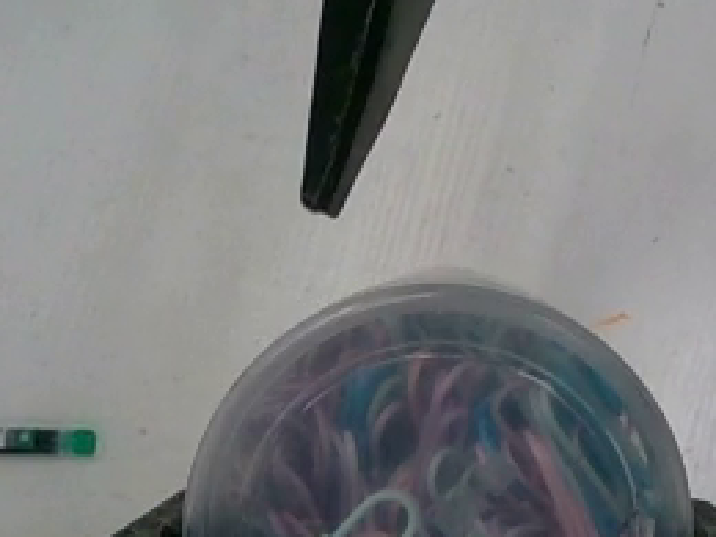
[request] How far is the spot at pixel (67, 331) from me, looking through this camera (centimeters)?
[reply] 40.3 centimeters
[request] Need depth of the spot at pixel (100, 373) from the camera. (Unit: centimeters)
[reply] 39.8 centimeters
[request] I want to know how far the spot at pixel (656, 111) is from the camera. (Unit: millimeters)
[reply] 400 millimeters
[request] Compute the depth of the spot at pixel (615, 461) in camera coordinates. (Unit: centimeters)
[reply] 12.6 centimeters
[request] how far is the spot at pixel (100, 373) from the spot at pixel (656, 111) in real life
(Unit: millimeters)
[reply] 224 millimeters
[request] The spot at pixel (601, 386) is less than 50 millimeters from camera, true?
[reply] nope
